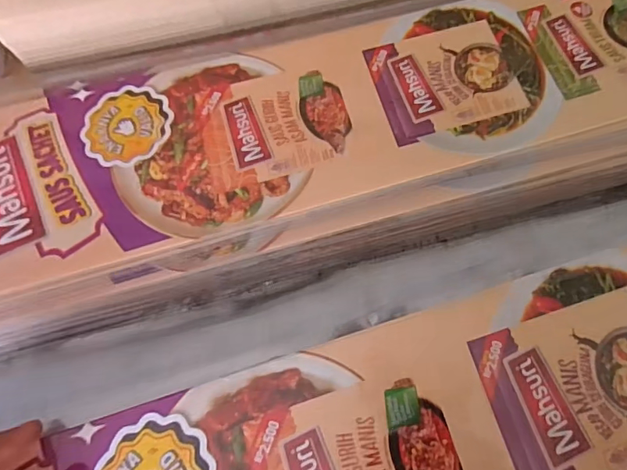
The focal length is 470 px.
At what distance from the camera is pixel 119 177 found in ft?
0.969

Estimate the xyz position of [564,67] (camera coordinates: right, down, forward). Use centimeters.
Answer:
(16.2, -10.8, 27.7)

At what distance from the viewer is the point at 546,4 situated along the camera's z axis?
0.298 m

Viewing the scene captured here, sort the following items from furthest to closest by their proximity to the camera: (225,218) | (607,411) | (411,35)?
1. (411,35)
2. (225,218)
3. (607,411)

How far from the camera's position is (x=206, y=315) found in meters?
0.293

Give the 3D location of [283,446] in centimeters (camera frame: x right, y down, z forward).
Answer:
(-1.1, 9.4, 21.9)

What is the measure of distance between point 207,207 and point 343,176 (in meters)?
0.079

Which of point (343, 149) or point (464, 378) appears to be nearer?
point (464, 378)

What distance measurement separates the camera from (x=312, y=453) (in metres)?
0.215

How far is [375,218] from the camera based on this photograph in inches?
10.93

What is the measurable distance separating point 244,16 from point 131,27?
7.4cm

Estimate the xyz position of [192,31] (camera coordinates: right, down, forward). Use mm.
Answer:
(-80, -142, 342)

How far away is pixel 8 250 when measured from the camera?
0.934ft

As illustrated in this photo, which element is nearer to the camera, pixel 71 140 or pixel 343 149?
pixel 343 149

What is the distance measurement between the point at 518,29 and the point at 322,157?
0.160 metres

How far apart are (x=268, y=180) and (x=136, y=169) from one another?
79 millimetres

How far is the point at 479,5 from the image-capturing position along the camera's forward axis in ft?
1.003

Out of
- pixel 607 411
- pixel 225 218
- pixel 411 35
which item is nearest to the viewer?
pixel 607 411

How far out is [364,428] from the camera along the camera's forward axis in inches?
8.44

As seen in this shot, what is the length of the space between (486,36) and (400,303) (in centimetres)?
18.8

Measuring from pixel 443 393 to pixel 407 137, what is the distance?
0.483ft

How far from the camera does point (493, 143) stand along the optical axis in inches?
10.49

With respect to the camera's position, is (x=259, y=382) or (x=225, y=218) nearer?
(x=259, y=382)
